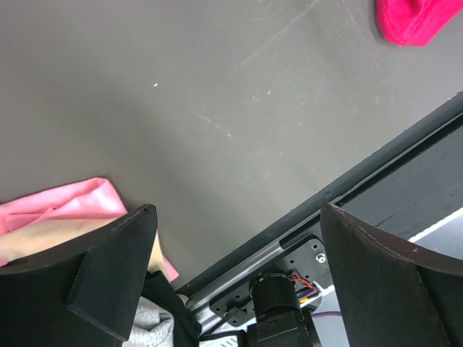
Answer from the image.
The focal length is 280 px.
- Which way to the pale pink cloth at <90, 199> from the tool tip, left or right? Reply in plain English.
- Left, no doubt.
- How far is the tan cloth at <39, 236> in front of your fingers, counting only the gripper's forward direction? Reply in plain English.
- It's 6.0cm.
- Straight-line distance, gripper fingertips to the grey cloth at <153, 323>? Reply in plain English.
- Distance is 21.7cm.
- How far forward is the pale pink cloth at <90, 199>, measured from the fingertips along where the gripper points? Reply in plain English.
- 10.0cm forward.
- How far left or right should I steer the arm to line up with the tan cloth at <39, 236>? Reply in plain English.
- 21.4cm to the left, more or less.
